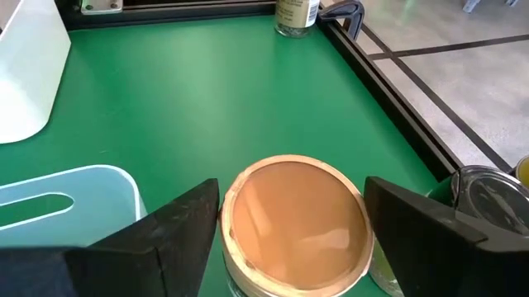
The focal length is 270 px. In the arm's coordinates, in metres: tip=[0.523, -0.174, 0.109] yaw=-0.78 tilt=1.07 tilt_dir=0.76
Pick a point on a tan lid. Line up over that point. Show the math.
Tan lid: pixel (297, 218)
Where the gripper would land: (287, 199)
Gap right in the image ≈ 0.005 m
Gap up in the image ≈ -0.008 m
Image right, in the arm's axes = (cos(yaw), sin(yaw)) = (cos(-0.78), sin(-0.78)) = (0.711, -0.703)
Image up, in the arm's axes = (-sin(yaw), cos(yaw)) = (0.703, 0.711)
Move = gap right × image right + gap up × image up = 0.005 × (0.711, -0.703) + (-0.008) × (0.703, 0.711) = (-0.002, -0.009) m
Goal = tip + move = (0.523, -0.174) + (-0.002, -0.009) = (0.521, -0.183) m
Length of the move = √((-0.002)² + (-0.009)²) = 0.009 m
Lined up before moving (within 0.02 m)? 0.009 < 0.02, so yes
